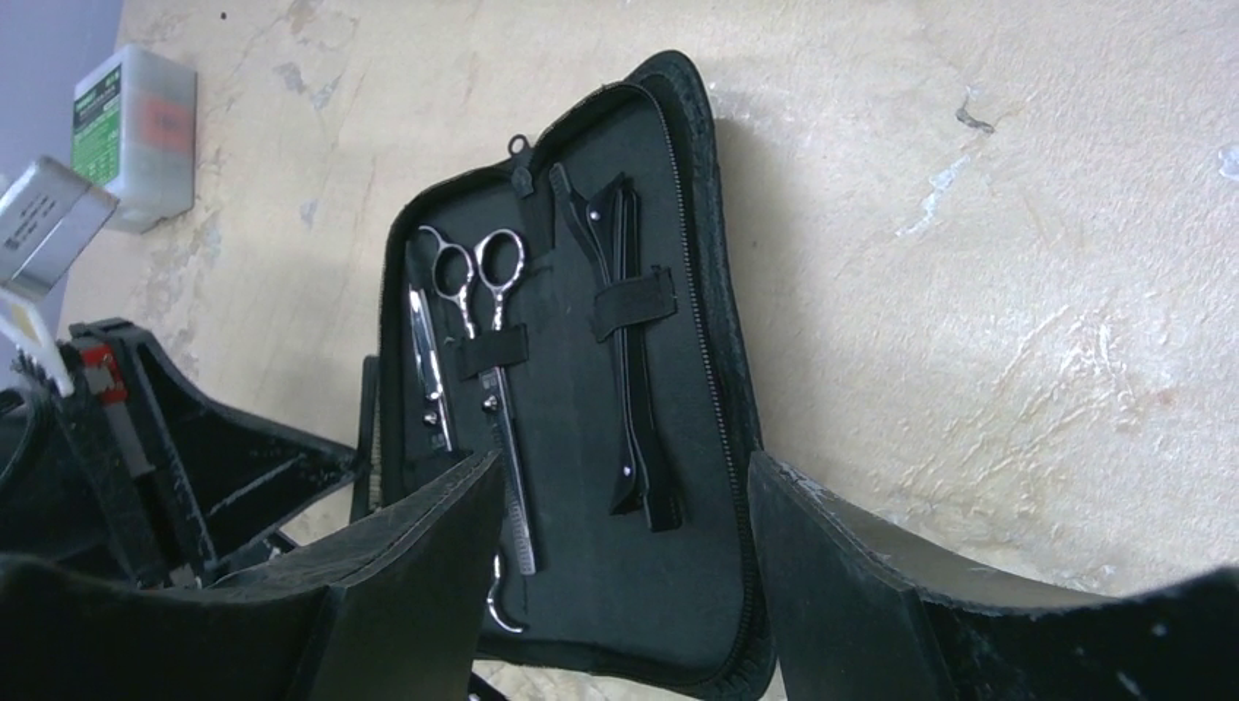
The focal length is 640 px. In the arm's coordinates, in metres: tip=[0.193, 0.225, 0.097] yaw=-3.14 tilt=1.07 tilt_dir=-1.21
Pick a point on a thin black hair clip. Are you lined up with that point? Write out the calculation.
Thin black hair clip: at (628, 380)
Spot straight below the gripper: (719, 468)
Error right in the image: about -0.032 m
Error up in the image: about 0.029 m
Image right, in the arm's axes = (cos(yaw), sin(yaw)) = (cos(-3.14), sin(-3.14)) = (-1.000, -0.002)
Image up, in the arm's axes = (-sin(yaw), cos(yaw)) = (0.002, -1.000)
Move = error right * image right + error up * image up = -0.032 * (-1.000, -0.002) + 0.029 * (0.002, -1.000) = (0.032, -0.029) m
Goal = tip + move = (0.193, 0.225) + (0.032, -0.029) = (0.225, 0.196) m
Distance to move = sqrt(0.032^2 + (-0.029)^2) = 0.043 m
Lined up (within 0.02 m)? 0.043 >= 0.02, so no
